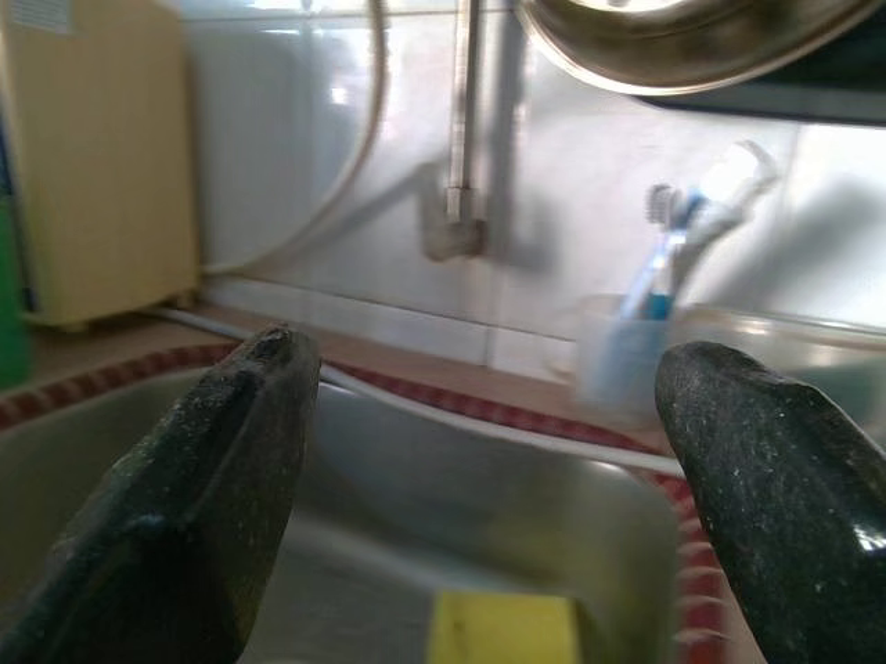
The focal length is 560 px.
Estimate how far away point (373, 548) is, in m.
0.43
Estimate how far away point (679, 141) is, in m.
0.38
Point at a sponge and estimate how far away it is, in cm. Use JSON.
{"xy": [481, 628], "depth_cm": 35.7}
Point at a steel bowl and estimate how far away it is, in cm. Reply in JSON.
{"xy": [638, 47], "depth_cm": 32.3}
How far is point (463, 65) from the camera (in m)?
0.40
